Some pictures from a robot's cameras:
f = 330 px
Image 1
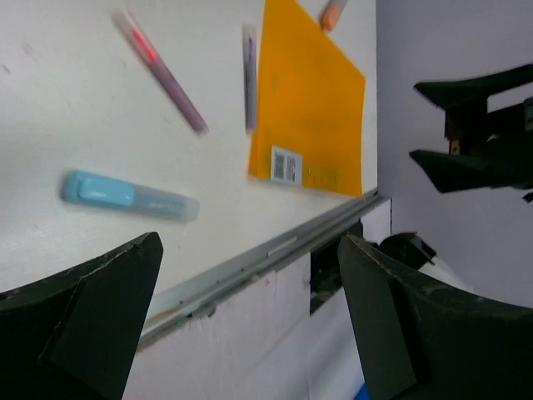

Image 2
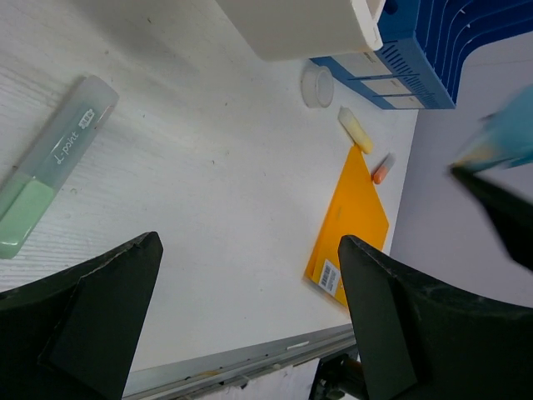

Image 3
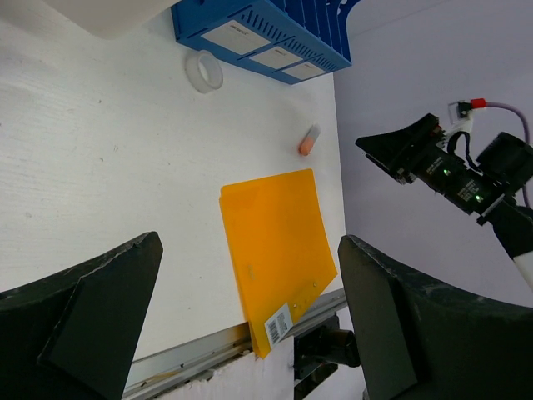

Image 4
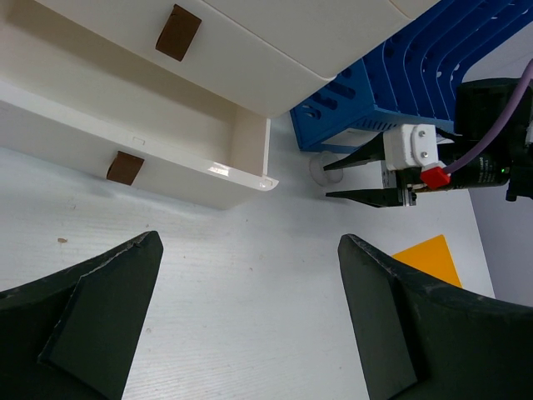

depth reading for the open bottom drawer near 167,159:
10 in
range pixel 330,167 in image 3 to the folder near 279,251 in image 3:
13 in
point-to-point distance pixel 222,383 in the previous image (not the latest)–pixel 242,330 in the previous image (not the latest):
3 in
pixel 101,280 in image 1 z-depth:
4 in
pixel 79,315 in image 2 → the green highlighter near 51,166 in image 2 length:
5 in
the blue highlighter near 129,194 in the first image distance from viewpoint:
10 in
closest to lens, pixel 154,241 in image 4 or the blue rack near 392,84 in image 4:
pixel 154,241 in image 4
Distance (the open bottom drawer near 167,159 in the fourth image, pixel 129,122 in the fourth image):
4 in
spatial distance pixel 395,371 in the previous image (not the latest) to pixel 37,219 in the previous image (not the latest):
11 in
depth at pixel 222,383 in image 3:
16 in
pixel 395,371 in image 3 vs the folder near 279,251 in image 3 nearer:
pixel 395,371 in image 3
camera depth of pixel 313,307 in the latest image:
16 in
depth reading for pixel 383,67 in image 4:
16 in
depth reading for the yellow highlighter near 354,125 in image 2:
20 in
